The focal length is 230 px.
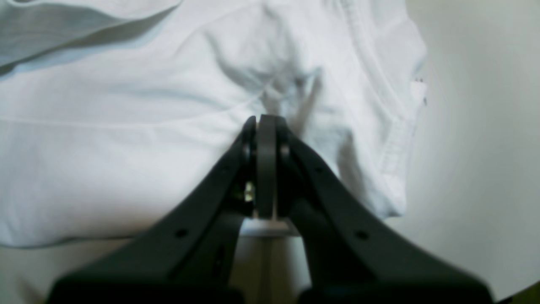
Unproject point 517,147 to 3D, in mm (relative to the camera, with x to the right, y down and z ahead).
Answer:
(138, -3, 126)

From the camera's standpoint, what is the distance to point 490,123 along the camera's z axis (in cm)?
12.8

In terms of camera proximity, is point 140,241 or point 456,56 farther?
point 456,56

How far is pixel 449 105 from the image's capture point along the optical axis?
129 mm

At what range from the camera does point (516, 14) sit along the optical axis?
0.443 ft

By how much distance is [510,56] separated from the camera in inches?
5.21

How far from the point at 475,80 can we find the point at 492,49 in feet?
0.076

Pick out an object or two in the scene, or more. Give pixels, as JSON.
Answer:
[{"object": "cloth", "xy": [105, 147]}]

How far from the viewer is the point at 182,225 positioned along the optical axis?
0.199ft

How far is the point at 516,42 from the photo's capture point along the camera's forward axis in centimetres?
13.3

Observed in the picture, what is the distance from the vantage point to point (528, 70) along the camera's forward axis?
132 mm

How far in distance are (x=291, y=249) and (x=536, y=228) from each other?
0.134 meters

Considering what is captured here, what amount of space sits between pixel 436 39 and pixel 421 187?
8.6cm

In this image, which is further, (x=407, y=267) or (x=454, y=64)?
(x=454, y=64)

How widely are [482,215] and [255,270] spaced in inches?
4.89

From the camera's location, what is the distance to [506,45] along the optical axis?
0.133 m

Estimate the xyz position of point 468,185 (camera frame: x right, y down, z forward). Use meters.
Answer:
(0.107, 0.018, 0.124)

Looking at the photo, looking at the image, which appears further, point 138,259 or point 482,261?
point 482,261
